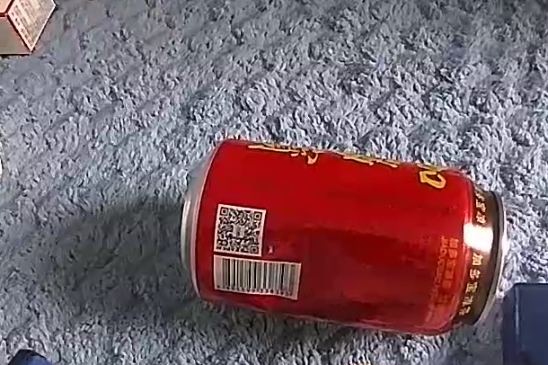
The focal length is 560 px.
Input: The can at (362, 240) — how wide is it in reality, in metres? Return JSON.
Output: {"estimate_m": 0.063}
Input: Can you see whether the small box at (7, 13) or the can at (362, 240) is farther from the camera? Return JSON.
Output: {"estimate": "small box"}
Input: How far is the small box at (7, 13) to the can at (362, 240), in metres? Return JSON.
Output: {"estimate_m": 0.262}
